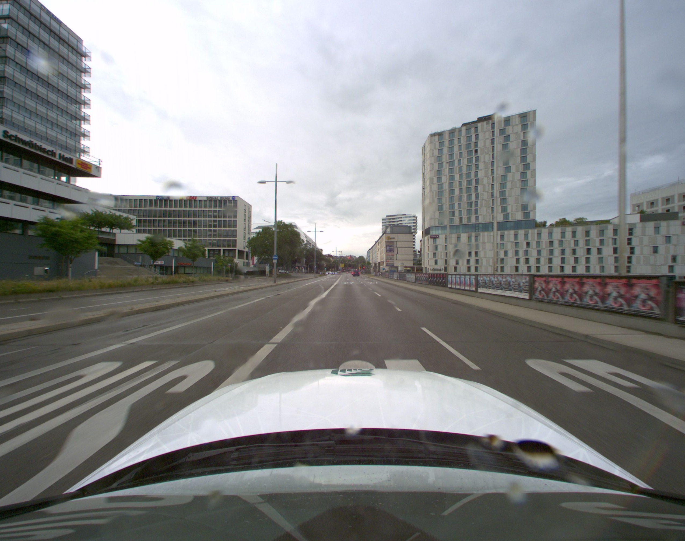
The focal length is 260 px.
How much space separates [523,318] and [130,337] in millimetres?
10556

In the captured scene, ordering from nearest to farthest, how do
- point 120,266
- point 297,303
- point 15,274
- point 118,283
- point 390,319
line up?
point 390,319, point 297,303, point 118,283, point 15,274, point 120,266

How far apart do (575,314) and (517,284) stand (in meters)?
2.63

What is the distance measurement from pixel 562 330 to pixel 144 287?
3181 centimetres

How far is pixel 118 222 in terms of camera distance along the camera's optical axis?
185 ft

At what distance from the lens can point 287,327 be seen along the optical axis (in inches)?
285

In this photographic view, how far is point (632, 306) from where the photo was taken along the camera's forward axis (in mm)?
5911

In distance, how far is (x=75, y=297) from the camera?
750 inches

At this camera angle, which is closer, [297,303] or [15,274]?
[297,303]

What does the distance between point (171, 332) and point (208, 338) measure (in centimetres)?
137

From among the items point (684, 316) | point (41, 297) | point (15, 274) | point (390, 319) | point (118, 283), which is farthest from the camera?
point (15, 274)

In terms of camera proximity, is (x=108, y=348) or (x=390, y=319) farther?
(x=390, y=319)

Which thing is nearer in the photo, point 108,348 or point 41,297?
point 108,348

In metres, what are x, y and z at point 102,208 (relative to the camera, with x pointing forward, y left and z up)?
(68.33, 61.30, 15.74)

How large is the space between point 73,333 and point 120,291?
2066 cm

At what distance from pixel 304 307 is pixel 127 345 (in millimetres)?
6437

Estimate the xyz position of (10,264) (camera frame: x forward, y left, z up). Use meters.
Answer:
(32.96, 40.45, 0.80)

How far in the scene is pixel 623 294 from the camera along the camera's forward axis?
20.0 ft

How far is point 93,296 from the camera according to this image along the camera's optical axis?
20336 mm

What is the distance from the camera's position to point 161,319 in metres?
8.80

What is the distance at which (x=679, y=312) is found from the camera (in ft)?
16.5

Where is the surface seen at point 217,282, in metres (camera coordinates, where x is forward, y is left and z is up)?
(40.59, 19.04, -1.75)

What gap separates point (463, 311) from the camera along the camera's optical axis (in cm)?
964
